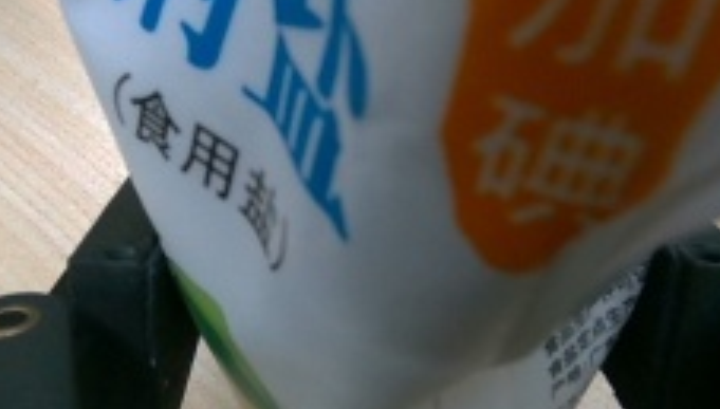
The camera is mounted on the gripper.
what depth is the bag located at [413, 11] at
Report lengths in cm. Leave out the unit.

4

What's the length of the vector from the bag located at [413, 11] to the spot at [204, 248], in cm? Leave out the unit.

3

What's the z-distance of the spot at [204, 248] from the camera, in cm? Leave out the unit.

7

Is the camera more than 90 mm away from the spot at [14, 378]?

Nope.

